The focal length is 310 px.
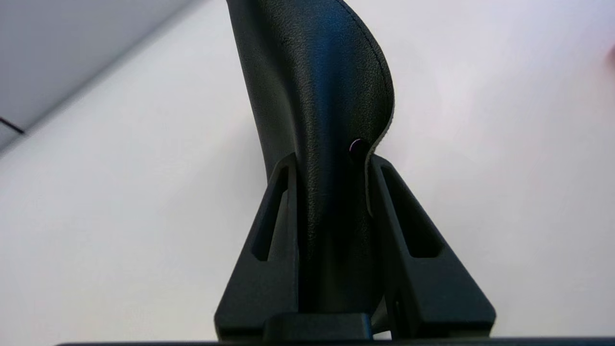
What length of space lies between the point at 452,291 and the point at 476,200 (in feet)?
0.492

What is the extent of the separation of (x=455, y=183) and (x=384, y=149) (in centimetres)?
5.1

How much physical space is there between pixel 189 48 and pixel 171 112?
6.5 centimetres

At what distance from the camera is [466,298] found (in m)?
0.065

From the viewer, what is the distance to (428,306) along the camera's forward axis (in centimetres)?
6.3

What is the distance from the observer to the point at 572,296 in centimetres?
17.1

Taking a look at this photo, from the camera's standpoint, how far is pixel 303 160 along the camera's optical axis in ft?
0.352

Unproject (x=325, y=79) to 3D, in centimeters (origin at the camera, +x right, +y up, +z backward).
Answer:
(0.4, 3.4, -10.7)

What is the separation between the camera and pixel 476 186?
200mm

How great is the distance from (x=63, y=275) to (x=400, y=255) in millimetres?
210

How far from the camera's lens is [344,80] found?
10.8cm

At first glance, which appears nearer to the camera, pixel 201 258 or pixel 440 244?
pixel 440 244

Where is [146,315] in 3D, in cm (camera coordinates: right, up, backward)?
(-9.5, -7.9, -17.7)

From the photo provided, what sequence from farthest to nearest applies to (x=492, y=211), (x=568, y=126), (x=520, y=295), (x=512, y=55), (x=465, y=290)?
1. (x=512, y=55)
2. (x=568, y=126)
3. (x=492, y=211)
4. (x=520, y=295)
5. (x=465, y=290)

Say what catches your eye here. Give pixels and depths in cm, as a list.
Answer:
- snap stud [357, 145]: 10.8 cm

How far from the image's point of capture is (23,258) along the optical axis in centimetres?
19.3

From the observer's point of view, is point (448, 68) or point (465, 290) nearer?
point (465, 290)

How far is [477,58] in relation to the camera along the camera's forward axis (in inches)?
9.56
